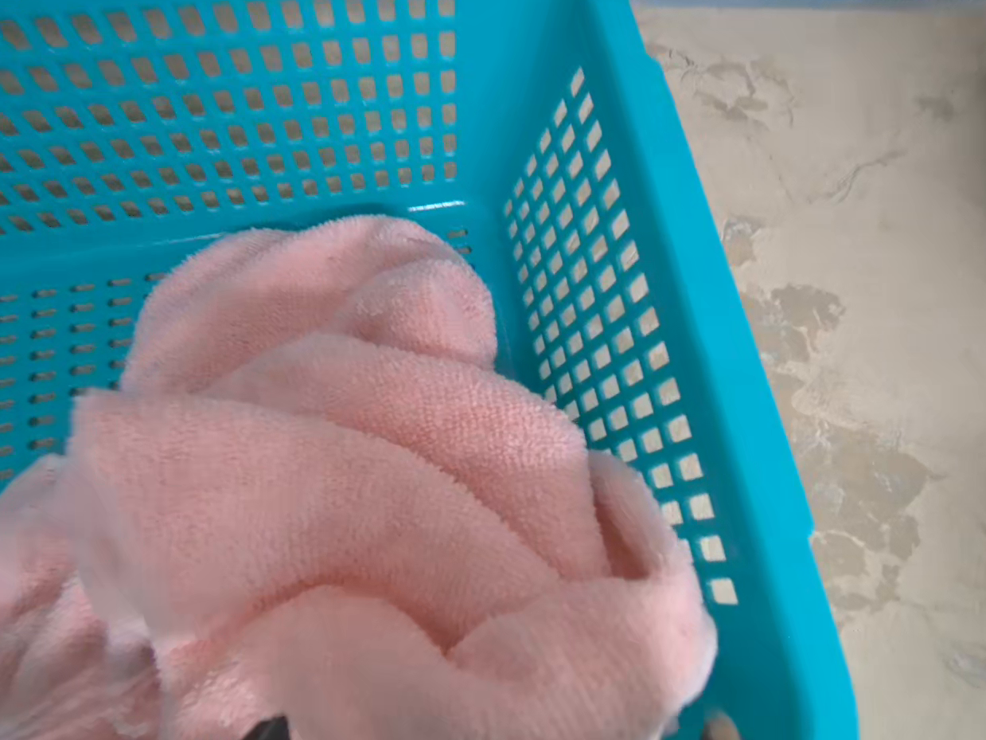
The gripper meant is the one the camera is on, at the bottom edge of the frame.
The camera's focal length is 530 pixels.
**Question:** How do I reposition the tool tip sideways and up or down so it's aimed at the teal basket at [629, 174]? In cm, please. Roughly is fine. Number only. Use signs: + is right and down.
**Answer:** [4, -7]

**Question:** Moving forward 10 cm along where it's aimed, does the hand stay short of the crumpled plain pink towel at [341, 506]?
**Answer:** no

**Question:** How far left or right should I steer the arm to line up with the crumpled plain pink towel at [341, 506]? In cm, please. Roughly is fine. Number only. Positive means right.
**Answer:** -4

